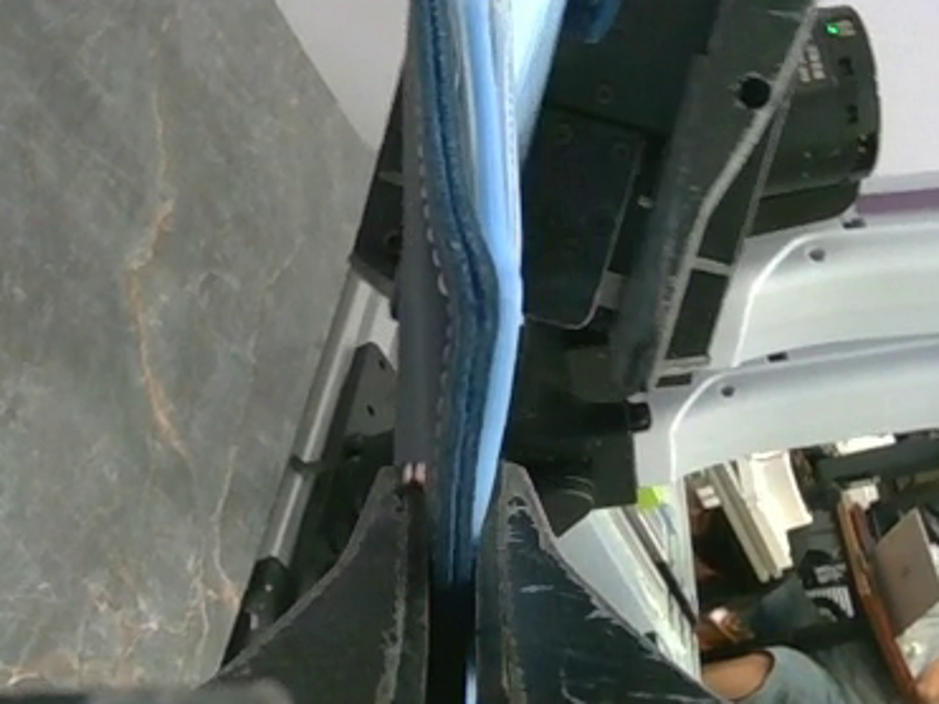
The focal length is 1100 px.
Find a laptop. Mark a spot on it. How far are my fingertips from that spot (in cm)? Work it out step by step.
Where the fingertips would meet: pixel (456, 486), depth ≈ 14.9 cm
Laptop: pixel (904, 568), depth ≈ 336.8 cm
Ahead = object depth − fingertip depth = 336.8 − 14.9 = 321.9 cm
Right of the fingertips ≈ 134.4 cm
Down from the fingertips ≈ 65.7 cm
Straight-line distance = √(ahead² + right² + down²) = √(321.9² + 134.4² + 65.7²) = 355.0 cm
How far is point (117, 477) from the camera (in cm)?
39.1
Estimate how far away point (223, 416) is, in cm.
46.7
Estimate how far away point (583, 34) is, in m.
0.261
